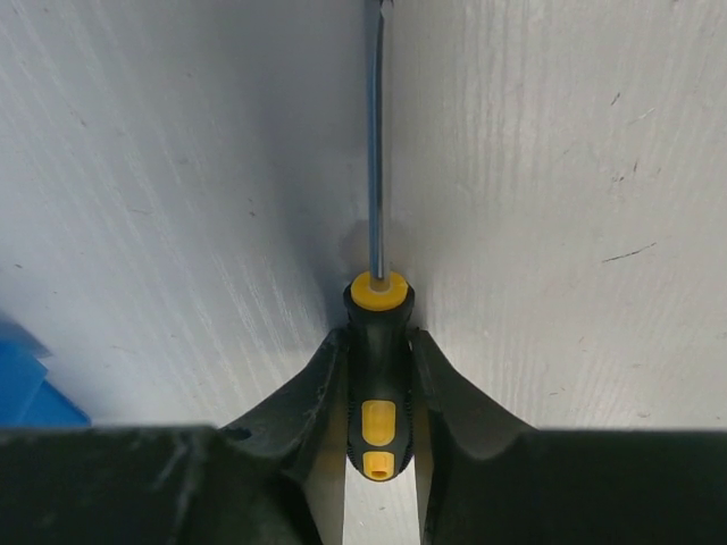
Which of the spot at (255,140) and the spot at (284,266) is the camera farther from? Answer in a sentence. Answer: The spot at (284,266) is further.
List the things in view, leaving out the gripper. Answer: screwdriver, blue object, pale scuffed surface
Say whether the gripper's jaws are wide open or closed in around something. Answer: closed in around a handle
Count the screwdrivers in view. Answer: There is one screwdriver.
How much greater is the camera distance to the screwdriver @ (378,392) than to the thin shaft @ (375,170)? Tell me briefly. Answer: 26 mm behind.
